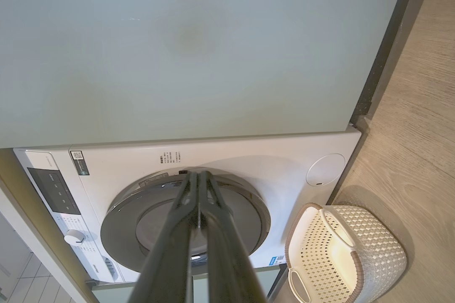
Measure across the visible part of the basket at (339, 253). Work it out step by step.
Real size ~ 31.3 cm
Opposite edges: (285, 253), (404, 253)
Size in the image = 404 - 285 = 119 px
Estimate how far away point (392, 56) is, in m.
0.427
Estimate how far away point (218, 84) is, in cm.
38.6
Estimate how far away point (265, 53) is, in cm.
36.6
